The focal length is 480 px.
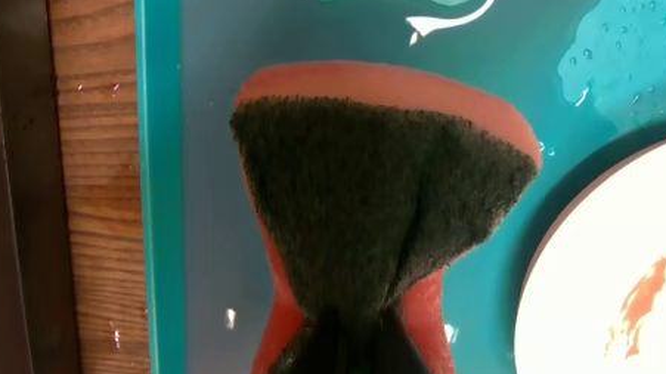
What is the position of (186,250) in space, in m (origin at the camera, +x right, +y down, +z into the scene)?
(-0.068, 0.029, 0.231)

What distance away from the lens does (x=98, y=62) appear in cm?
20.7

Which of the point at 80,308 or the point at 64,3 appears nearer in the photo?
the point at 64,3

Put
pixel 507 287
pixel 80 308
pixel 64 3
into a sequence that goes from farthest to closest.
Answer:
pixel 80 308 > pixel 507 287 > pixel 64 3

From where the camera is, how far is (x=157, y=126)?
0.202 m

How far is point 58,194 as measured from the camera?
22.2 centimetres

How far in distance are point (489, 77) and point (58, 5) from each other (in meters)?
0.182

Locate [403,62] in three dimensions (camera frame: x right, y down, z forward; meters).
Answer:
(0.030, -0.052, 0.197)

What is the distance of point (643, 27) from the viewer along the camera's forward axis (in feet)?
0.608

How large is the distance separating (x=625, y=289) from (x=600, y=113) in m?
0.086

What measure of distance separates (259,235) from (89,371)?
0.124 m

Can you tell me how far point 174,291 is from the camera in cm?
23.4

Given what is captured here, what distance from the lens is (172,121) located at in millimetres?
207

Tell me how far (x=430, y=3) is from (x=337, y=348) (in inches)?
6.09

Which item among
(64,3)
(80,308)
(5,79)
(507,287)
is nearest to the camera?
(5,79)

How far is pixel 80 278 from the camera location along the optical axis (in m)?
0.243

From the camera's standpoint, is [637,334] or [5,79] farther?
[637,334]

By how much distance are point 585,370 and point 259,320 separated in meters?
0.163

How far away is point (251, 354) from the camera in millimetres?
248

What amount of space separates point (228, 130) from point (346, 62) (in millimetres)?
59

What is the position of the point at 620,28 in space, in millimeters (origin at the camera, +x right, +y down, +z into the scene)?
(118, -65, 186)

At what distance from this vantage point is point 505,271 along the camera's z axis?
0.737ft

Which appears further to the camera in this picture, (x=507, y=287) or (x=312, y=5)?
(x=507, y=287)
